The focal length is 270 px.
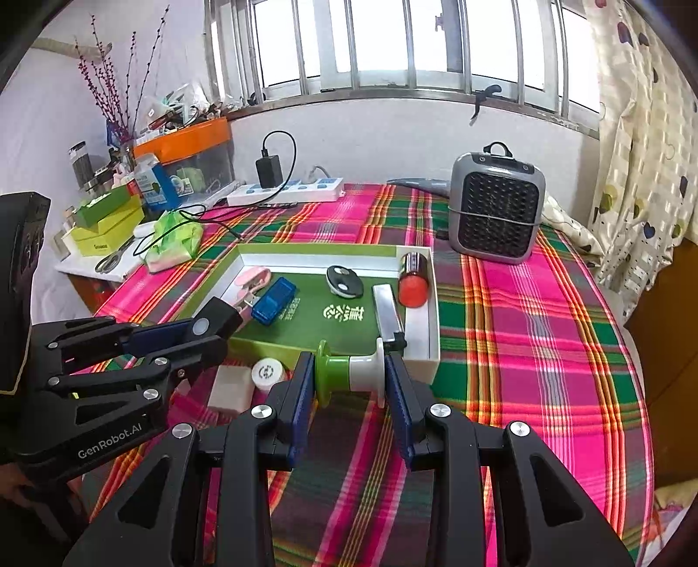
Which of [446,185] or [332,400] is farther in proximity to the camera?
[446,185]

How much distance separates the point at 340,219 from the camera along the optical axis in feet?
1.41

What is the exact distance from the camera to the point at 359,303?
0.886ft

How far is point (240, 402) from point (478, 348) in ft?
0.67

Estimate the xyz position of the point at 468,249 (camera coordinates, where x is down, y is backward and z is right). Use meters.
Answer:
(-0.054, -0.304, 0.150)

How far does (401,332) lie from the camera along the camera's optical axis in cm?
22.5

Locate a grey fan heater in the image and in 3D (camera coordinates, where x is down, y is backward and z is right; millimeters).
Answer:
(497, 216), at (-88, -264, 173)

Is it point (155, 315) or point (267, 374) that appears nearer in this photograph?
point (267, 374)

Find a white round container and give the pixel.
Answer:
[268,373]

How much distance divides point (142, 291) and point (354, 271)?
0.33m

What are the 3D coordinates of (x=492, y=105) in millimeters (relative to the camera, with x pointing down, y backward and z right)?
(-445, -452, 345)

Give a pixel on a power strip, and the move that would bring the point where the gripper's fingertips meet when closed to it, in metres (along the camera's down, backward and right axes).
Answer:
(288, 189), offset (-0.244, -0.373, -0.120)

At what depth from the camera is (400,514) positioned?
0.12 meters

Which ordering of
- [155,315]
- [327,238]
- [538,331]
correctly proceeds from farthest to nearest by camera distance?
[327,238] > [155,315] > [538,331]

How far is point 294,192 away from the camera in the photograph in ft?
1.60

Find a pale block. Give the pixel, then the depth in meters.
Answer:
[230,390], 0.186 meters

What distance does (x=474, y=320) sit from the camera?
24.0 centimetres

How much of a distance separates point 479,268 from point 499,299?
2.21 inches

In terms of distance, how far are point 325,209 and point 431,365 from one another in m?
0.36

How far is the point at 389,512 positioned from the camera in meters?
0.13

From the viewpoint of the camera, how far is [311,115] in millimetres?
583
